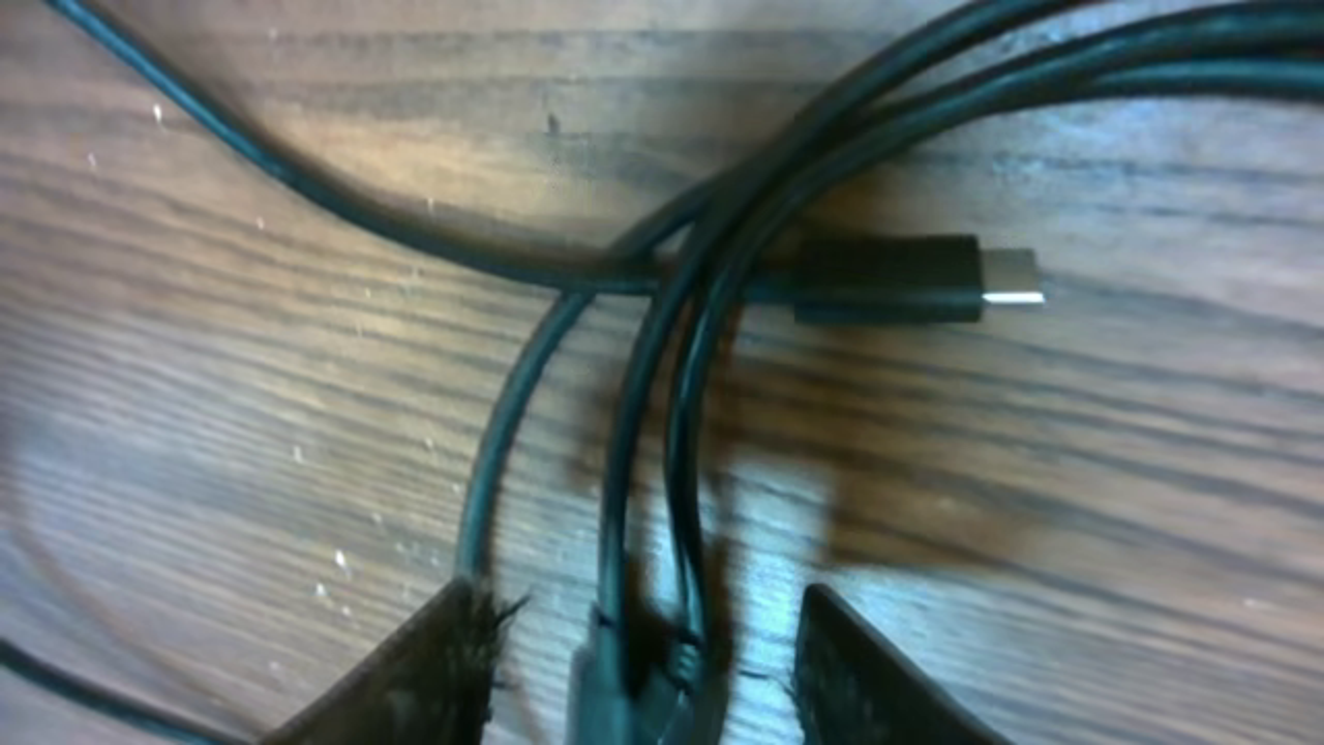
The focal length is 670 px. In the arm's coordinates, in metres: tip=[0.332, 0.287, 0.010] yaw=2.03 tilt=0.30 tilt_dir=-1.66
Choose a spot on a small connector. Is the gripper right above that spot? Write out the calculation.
Small connector: at (865, 280)
Going straight down, the gripper lands at: (678, 562)
Gap right in the image ≈ 0.024 m
Gap up in the image ≈ 0.047 m
Image right, in the arm's axes = (cos(yaw), sin(yaw)) = (cos(2.03), sin(2.03)) = (-0.443, 0.896)
Image up, in the arm's axes = (-sin(yaw), cos(yaw)) = (-0.896, -0.443)
Move = gap right × image right + gap up × image up = 0.024 × (-0.443, 0.896) + 0.047 × (-0.896, -0.443) = (-0.053, 0.001) m
New position = tip + move = (0.332, 0.287) + (-0.053, 0.001) = (0.279, 0.288) m
Distance to move = √((-0.053)² + 0.001²) = 0.053 m
Lined up (within 0.02 m)? 0.053 ≥ 0.02, so no
